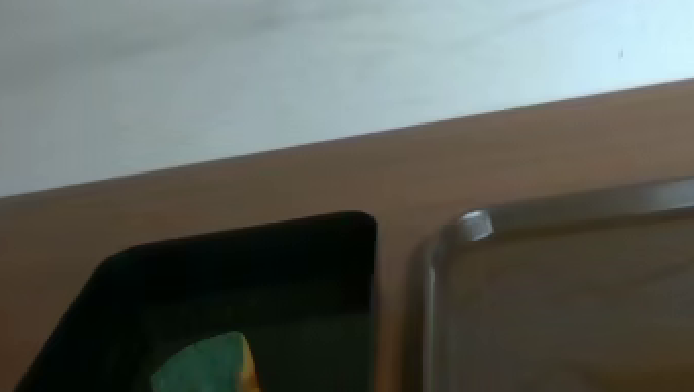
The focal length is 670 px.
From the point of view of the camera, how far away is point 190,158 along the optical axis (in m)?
0.682

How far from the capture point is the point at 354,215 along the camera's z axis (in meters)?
0.421

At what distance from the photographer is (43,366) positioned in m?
0.356

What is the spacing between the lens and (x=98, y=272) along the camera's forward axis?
0.427 meters

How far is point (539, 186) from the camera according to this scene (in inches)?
18.96

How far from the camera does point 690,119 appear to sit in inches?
20.41

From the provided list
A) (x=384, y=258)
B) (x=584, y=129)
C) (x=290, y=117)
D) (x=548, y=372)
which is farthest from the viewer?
(x=290, y=117)

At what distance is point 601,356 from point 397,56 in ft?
1.183

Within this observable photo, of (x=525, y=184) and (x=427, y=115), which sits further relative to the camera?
(x=427, y=115)

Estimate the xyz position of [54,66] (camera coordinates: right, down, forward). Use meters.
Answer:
(-0.280, -0.124, 0.651)

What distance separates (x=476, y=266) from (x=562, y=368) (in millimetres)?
103

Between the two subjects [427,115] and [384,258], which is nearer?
[384,258]

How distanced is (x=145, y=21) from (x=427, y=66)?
26.1cm

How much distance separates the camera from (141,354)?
1.370 ft

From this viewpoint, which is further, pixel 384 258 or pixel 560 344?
pixel 384 258

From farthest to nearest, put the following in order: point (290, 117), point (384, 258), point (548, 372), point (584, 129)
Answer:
point (290, 117), point (584, 129), point (384, 258), point (548, 372)

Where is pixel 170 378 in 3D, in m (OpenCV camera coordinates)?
(-0.091, 0.095, 0.344)

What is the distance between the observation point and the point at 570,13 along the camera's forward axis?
571mm

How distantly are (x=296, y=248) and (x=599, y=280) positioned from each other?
18.9cm

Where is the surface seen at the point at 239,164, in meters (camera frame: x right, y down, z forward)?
(-0.103, -0.030, 0.651)

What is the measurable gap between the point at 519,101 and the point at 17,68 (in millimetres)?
482

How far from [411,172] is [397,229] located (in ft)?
0.288

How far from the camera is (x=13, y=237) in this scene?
2.060 feet
